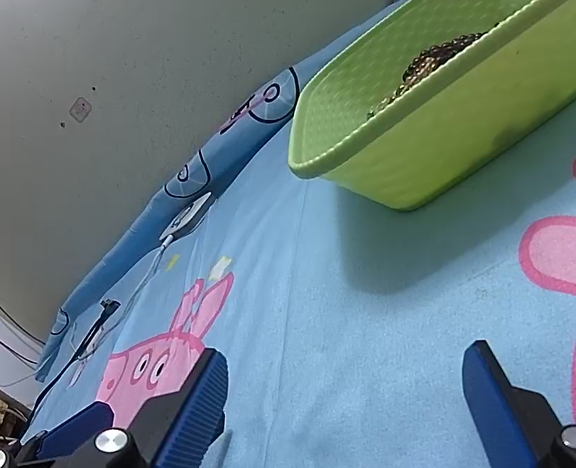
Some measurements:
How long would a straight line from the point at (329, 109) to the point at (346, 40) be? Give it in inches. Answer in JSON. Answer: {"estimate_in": 5.9}
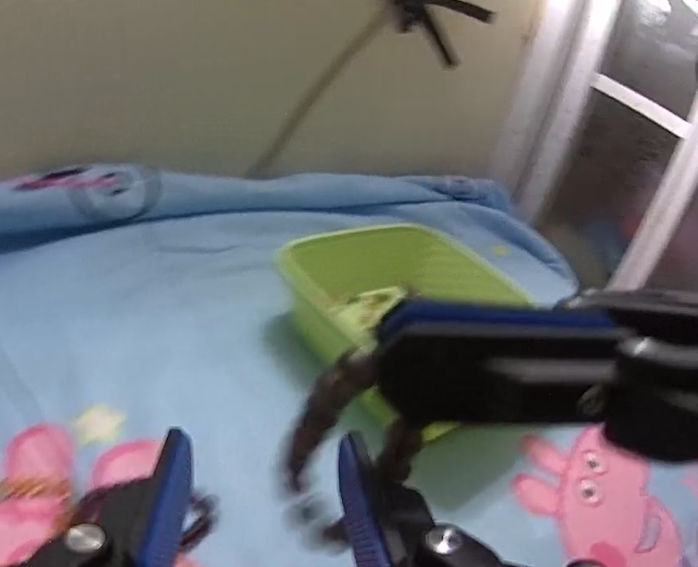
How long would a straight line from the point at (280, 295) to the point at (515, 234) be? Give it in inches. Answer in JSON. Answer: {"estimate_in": 14.2}
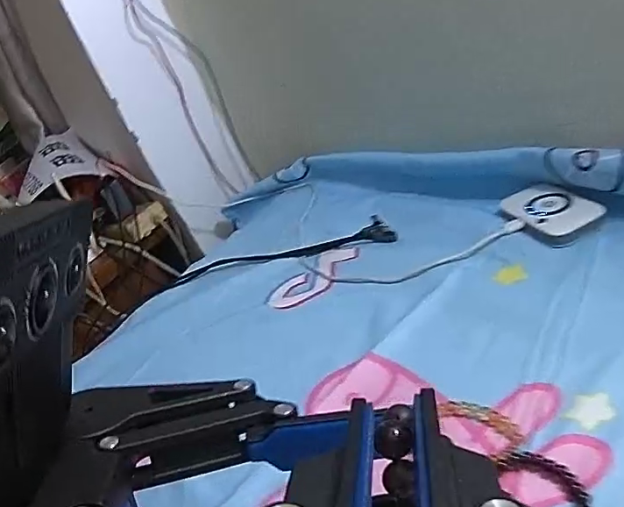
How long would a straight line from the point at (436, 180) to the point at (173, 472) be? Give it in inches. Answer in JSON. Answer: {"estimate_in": 17.5}
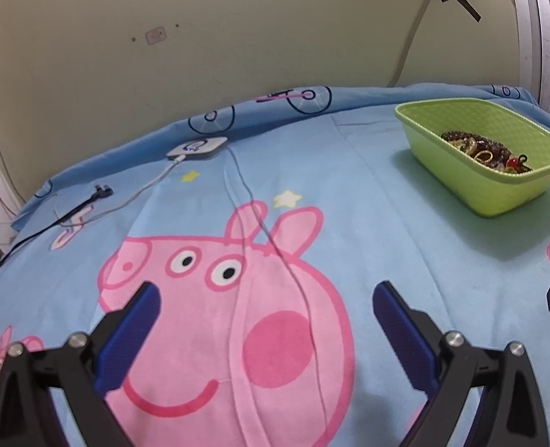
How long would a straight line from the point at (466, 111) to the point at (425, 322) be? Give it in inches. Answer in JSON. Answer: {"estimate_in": 12.2}
